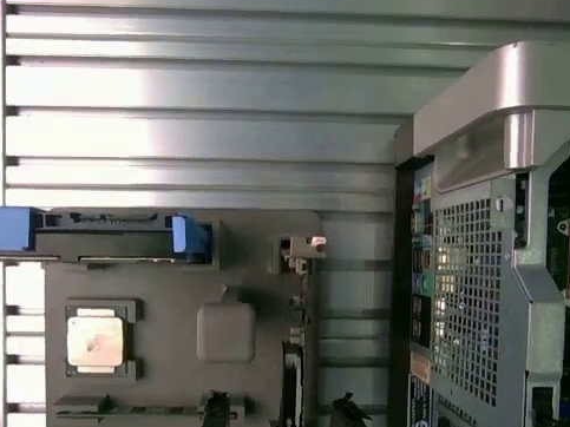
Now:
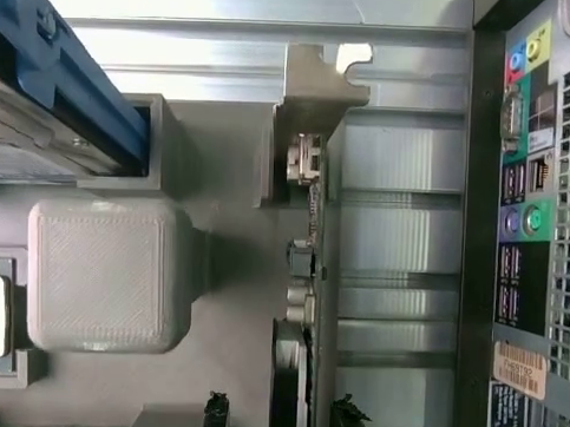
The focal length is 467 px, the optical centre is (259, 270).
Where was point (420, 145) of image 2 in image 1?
[367, 232]
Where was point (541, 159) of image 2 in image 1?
[427, 251]
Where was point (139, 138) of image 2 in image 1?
[205, 242]
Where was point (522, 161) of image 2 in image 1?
[421, 249]
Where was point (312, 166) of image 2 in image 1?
[302, 268]
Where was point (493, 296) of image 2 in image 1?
[410, 324]
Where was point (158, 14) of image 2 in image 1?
[208, 155]
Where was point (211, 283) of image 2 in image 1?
hidden
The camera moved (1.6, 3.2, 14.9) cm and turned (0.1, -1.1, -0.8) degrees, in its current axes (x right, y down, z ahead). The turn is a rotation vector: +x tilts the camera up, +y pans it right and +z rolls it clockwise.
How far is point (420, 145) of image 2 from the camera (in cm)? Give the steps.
In image 1: (367, 232)
Lens distortion: small
With the camera's turn undone = (367, 232) rotated by (-0.1, 1.1, 0.8) degrees = (377, 234)
Parallax in y = 234 - 145 = 89 px
Pixels from centre = 234 - 270 = -36 px
Depth = (focal length * move down - pixels from centre * move ahead) / parallax = (467 * 3.2 - (-36) * 14.9) / 89 = (1494.4 - (-536.4)) / 89 = 2030.8 / 89 = 22.8 cm
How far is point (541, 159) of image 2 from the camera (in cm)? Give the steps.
In image 1: (427, 251)
Lens distortion: small
With the camera's turn undone = (427, 251) rotated by (-0.1, 1.1, 0.8) degrees = (437, 254)
Parallax in x = 437 - 541 = -104 px
Pixels from centre = 437 - 259 = 178 px
Depth = (focal length * move right - pixels from centre * move ahead) / parallax = (467 * 1.6 - 178 * 14.9) / (-104) = (747.2 - 2652.2) / (-104) = -1905 / (-104) = 18.3 cm
